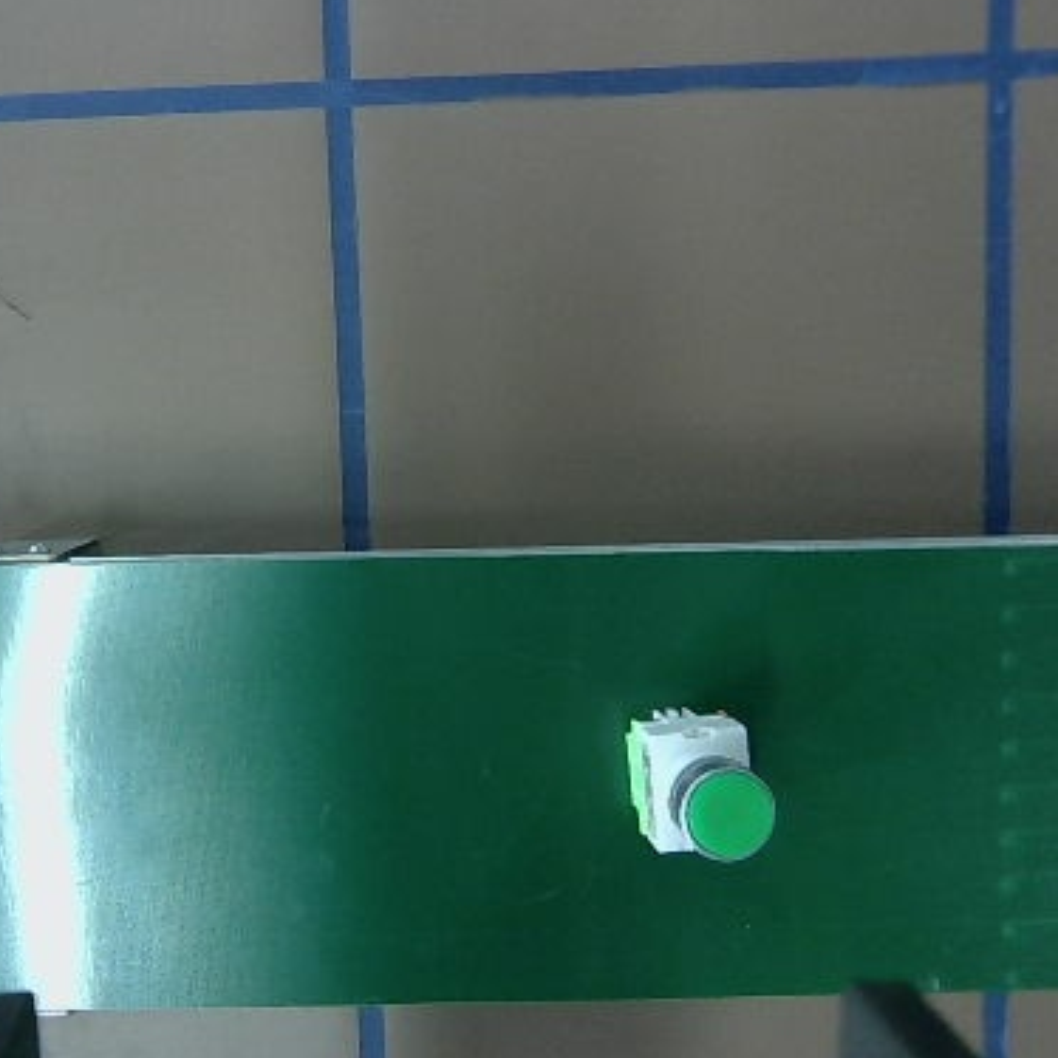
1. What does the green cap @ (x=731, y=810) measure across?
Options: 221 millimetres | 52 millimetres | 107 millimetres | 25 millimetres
25 millimetres
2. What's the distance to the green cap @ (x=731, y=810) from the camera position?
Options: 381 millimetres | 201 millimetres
381 millimetres
